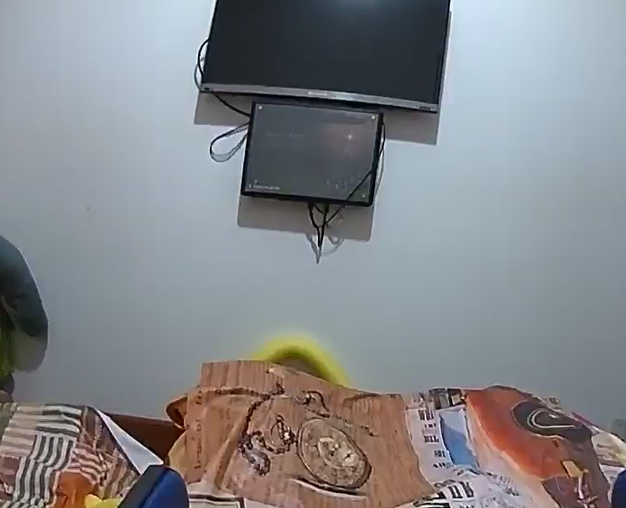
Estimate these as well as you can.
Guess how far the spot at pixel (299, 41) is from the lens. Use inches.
59.5 inches
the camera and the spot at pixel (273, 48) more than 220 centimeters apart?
no
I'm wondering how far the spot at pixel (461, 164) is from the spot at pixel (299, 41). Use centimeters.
64.5 centimeters
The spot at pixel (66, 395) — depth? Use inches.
66.5 inches
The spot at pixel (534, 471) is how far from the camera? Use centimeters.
74.8 centimeters
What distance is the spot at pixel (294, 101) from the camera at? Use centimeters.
153.9 centimeters
